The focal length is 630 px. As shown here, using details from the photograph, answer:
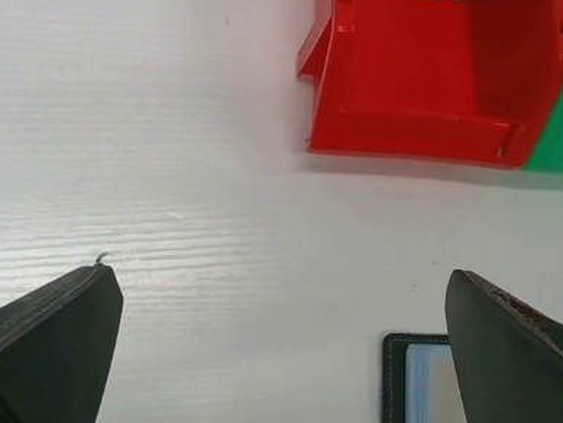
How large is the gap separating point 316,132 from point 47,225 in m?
0.139

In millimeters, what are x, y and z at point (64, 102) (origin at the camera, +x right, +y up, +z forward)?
(-110, 56, 322)

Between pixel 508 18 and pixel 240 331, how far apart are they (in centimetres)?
22.2

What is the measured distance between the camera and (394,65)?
0.362 m

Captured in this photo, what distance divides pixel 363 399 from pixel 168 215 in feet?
0.449

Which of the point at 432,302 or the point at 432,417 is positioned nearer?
the point at 432,417

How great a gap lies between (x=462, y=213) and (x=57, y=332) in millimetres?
282

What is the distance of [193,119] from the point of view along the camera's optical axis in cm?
33.4

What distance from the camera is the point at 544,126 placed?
32.0 centimetres

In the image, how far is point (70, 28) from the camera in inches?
13.03

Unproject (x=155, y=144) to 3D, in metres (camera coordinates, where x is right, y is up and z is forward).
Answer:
(-0.065, 0.035, 0.327)

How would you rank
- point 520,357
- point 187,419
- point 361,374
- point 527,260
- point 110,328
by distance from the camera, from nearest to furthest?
point 520,357 < point 110,328 < point 187,419 < point 361,374 < point 527,260

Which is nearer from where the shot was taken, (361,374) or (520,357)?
(520,357)

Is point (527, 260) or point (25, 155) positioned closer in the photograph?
point (25, 155)

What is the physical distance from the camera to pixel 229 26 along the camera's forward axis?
0.350 m

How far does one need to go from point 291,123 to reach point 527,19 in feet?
0.442

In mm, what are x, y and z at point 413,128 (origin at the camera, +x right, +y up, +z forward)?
(66, 42, 315)

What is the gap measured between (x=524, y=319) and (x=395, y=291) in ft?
0.771

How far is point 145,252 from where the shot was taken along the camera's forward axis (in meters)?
0.314

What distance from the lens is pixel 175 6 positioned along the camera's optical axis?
1.135 feet

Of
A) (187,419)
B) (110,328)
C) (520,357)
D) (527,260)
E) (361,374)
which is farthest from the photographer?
(527,260)

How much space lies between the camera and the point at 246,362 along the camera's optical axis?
12.31 inches

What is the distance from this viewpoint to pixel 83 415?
0.128 m
